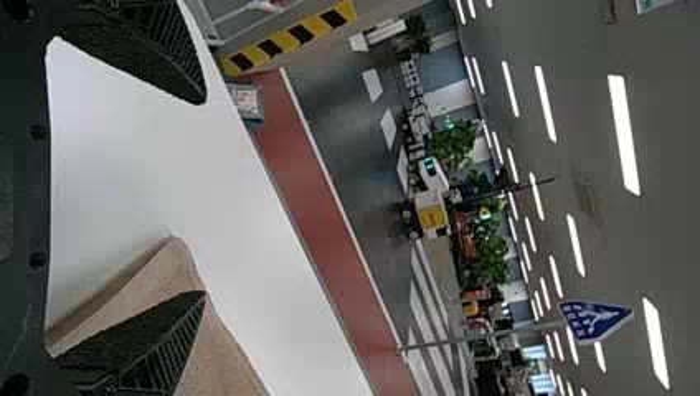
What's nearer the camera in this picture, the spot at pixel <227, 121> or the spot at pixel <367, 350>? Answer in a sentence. The spot at pixel <227, 121> is closest.
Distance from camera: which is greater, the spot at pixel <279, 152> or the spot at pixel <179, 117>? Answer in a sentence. The spot at pixel <279, 152> is the farther one.
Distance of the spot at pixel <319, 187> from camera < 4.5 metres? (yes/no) Yes
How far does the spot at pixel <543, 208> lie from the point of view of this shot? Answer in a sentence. I'd estimate 8.15 metres.
